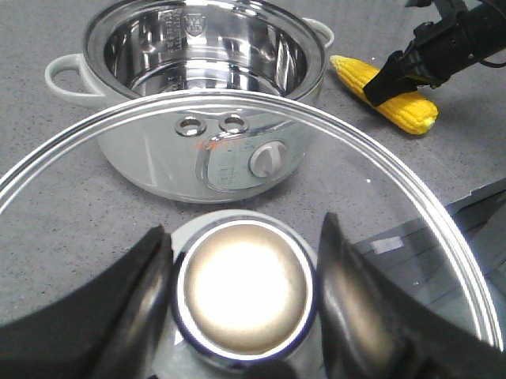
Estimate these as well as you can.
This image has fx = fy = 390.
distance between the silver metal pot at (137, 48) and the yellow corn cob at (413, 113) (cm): 35
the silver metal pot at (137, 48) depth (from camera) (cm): 45
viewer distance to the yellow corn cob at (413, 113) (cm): 50
